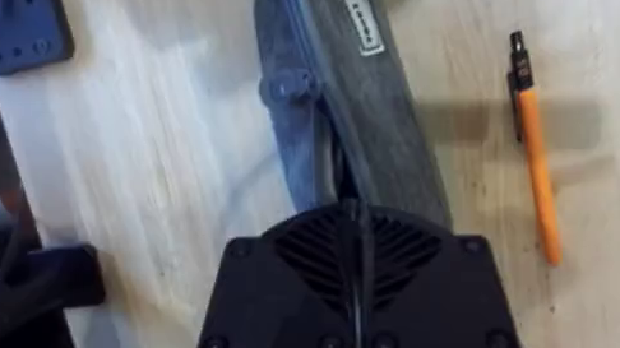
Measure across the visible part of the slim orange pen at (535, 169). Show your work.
Real span ≈ 14.9 cm
Edges: (512, 31), (551, 264)
Span in the image = √((551 − 512)² + (264 − 31)²) = 236 px
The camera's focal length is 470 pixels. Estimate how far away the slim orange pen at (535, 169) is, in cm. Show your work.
Depth = focal length × real span ÷ span in the image = 470 × 14.9 ÷ 236 = 29.7 cm
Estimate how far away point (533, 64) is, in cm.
28.6
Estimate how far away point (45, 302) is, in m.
0.32
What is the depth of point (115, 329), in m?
0.36
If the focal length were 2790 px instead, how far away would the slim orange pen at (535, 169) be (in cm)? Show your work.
Depth = focal length × real span ÷ span in the image = 2790 × 14.9 ÷ 236 = 176.1 cm
